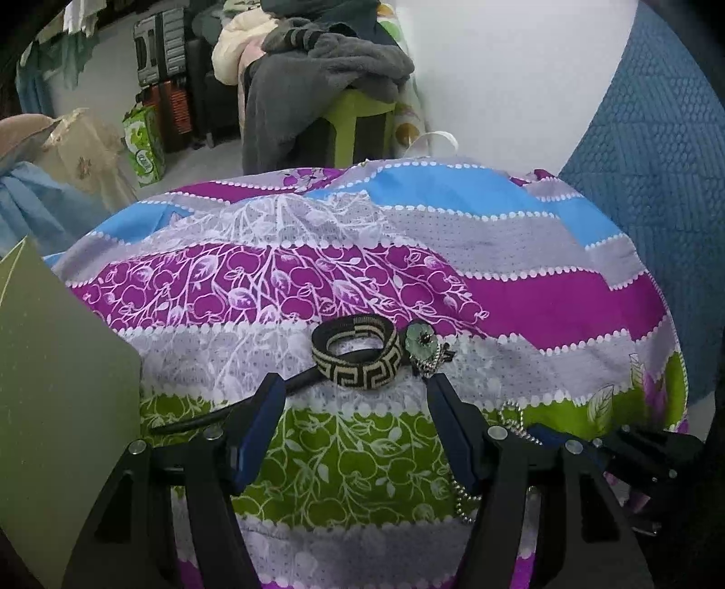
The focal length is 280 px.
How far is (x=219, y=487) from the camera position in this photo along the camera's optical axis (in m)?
0.06

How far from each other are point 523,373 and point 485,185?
0.560 feet

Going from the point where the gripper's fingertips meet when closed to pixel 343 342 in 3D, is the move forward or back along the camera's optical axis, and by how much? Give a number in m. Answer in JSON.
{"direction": "forward", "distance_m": 0.027}

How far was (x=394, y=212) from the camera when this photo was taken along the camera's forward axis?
0.21 m

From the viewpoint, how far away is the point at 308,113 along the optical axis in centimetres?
43.9

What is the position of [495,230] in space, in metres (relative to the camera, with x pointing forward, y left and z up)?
(0.212, -0.118, 0.063)

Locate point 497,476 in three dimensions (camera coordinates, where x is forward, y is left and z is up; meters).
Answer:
(0.056, -0.037, -0.045)

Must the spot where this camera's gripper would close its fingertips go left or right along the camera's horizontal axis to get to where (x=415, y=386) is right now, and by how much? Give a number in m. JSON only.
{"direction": "right", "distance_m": 0.034}

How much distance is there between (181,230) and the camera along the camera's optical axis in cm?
18.6

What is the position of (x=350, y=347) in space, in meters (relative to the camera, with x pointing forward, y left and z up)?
(0.158, 0.004, -0.025)

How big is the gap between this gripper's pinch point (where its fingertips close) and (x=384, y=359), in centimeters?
1.6

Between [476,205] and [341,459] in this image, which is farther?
[476,205]

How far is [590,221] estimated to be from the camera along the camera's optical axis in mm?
227

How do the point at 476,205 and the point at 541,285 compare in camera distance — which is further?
the point at 476,205

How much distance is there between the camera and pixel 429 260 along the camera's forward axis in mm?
173

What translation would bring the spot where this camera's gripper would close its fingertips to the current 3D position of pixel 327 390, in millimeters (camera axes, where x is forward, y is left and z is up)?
(11, 15, -11)

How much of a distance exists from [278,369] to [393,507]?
0.309 ft

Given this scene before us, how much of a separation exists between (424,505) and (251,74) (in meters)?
0.85

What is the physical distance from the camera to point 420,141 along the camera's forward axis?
446 millimetres

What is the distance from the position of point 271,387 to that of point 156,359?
0.298 ft

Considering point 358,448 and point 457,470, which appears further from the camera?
point 358,448

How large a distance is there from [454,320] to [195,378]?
0.16m

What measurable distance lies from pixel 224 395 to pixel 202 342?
0.122 feet

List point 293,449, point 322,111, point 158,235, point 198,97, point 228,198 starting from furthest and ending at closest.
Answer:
point 198,97 → point 322,111 → point 228,198 → point 158,235 → point 293,449

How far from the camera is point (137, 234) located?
0.669 feet

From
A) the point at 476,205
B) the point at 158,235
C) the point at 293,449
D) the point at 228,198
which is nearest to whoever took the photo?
the point at 293,449

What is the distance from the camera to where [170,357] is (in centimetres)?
13.7
